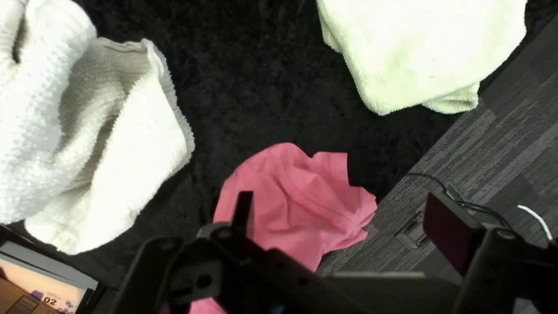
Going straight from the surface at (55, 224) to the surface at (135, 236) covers 8.0 cm.
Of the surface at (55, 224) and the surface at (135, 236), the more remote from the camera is the surface at (135, 236).
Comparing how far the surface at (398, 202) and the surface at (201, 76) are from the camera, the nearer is the surface at (201, 76).
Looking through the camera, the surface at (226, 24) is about 28.1 cm away.
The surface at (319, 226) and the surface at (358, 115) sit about 11.7 cm from each other.
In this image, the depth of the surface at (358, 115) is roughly 31.4 cm.
